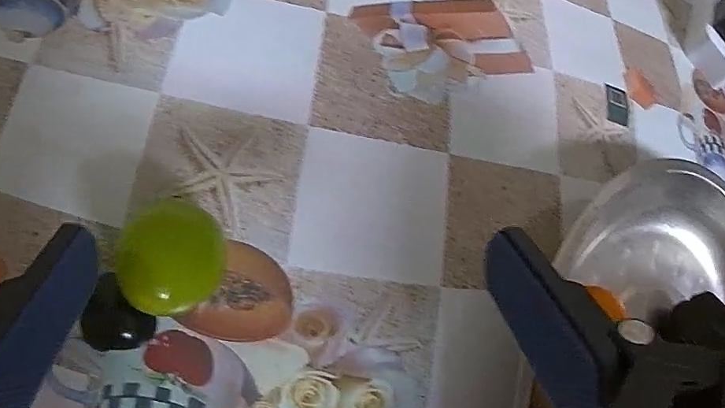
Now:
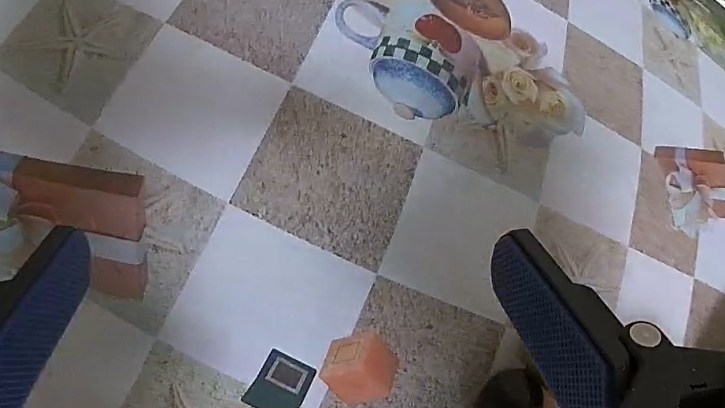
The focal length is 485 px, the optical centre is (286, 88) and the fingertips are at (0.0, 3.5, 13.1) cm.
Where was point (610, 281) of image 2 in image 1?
[279, 169]
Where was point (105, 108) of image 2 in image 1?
out of view
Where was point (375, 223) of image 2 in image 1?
out of view
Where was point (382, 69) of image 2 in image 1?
[0, 5]
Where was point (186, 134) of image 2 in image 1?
out of view
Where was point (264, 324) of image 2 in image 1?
out of view
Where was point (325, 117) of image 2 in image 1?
out of view
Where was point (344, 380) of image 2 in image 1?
out of view
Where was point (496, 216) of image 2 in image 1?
[104, 114]
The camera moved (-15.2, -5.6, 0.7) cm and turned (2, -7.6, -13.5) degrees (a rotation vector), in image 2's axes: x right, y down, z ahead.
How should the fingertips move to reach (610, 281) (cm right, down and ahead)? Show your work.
Same point in image 1: (279, 169)
Lens distortion: too large to triangulate
Depth ≈ 19.4 cm
Right of the camera ≈ 16.6 cm
Down from the camera ≈ 9.9 cm
Offset = (right, down, depth) − fingertips = (16.6, 9.9, 19.4) − (0.0, 3.5, 13.1) = (16.6, 6.4, 6.3) cm
If I closed now, would that point be between the fingertips? no
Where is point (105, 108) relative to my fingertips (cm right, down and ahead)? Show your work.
Same point in image 1: out of view, so can't triangulate
Depth ≈ 20.2 cm
Right of the camera ≈ -8.0 cm
Down from the camera ≈ 0.9 cm
Offset = (right, down, depth) − fingertips = (-8.0, 0.9, 20.2) − (0.0, 3.5, 13.1) = (-8.0, -2.6, 7.1) cm
If I closed now, would that point be between the fingertips? no
